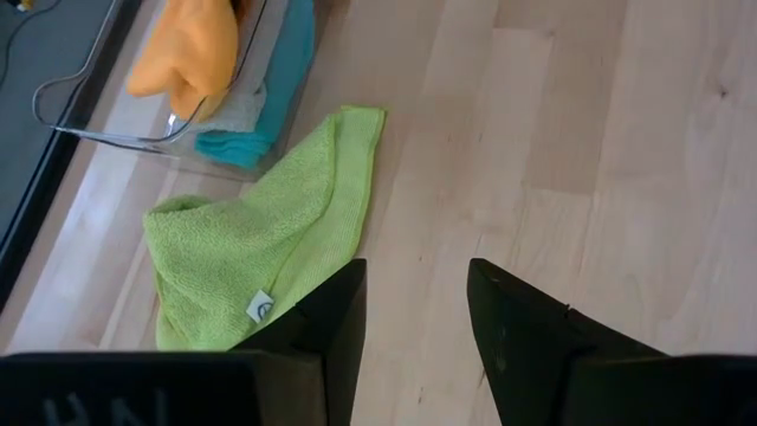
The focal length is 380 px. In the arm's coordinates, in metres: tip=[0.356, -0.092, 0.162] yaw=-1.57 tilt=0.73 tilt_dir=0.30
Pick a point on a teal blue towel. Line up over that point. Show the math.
Teal blue towel: pixel (227, 147)
Going straight down, the gripper lands at: (460, 324)
Error right in the picture ≈ -0.179 m
Error up in the picture ≈ 0.145 m
Picture right, in the arm's axes = (cos(yaw), sin(yaw)) = (cos(-1.57), sin(-1.57)) = (0.001, -1.000)
Picture up, in the arm's axes = (-sin(yaw), cos(yaw)) = (1.000, 0.001)
Move = error right × picture right + error up × picture up = -0.179 × (0.001, -1.000) + 0.145 × (1.000, 0.001) = (0.145, 0.179) m
Goal = tip + move = (0.356, -0.092) + (0.145, 0.179) = (0.501, 0.087) m
Distance to move = √(0.145² + 0.179²) = 0.230 m
Lined up before the move (within 0.02 m)? 0.230 ≥ 0.02, so no
